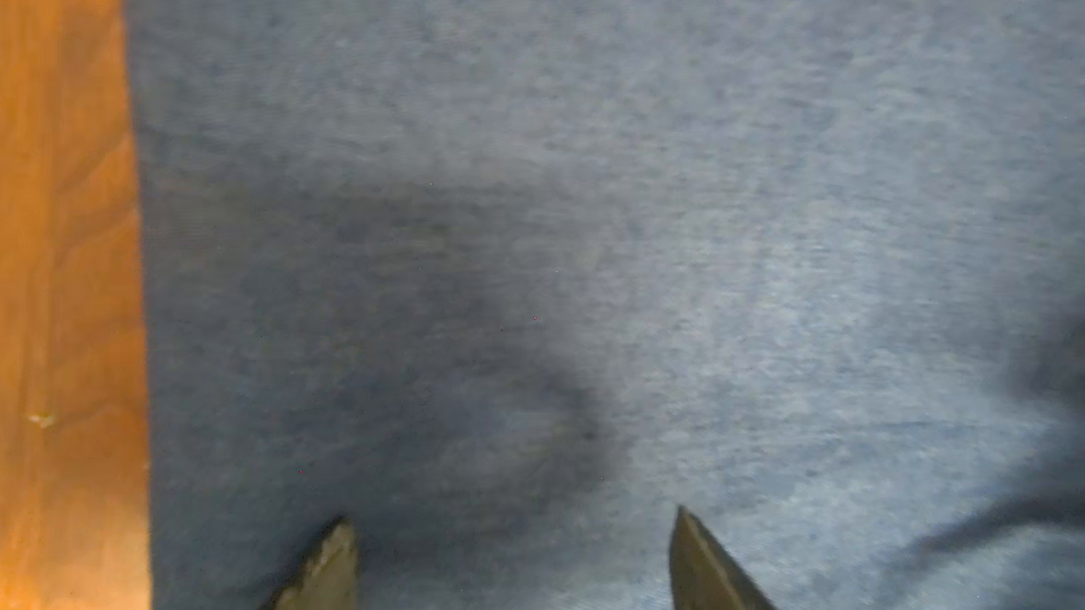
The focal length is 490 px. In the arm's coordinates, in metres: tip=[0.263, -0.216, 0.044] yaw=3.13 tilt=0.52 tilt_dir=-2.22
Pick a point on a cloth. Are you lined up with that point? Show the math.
Cloth: pixel (670, 139)
Spot straight below the gripper: (490, 497)
Error right in the image ≈ 0.029 m
Error up in the image ≈ 0.071 m
Image right, in the arm's axes = (cos(yaw), sin(yaw)) = (cos(3.13), sin(3.13)) = (-1.000, 0.012)
Image up, in the arm's axes = (-sin(yaw), cos(yaw)) = (-0.012, -1.000)
Move = error right * image right + error up * image up = 0.029 * (-1.000, 0.012) + 0.071 * (-0.012, -1.000) = (-0.030, -0.071) m
New position = tip + move = (0.263, -0.216) + (-0.030, -0.071) = (0.233, -0.287) m
Length of the move = sqrt((-0.030)^2 + (-0.071)^2) = 0.077 m
Lined up (within 0.02 m)? 0.077 >= 0.02, so no
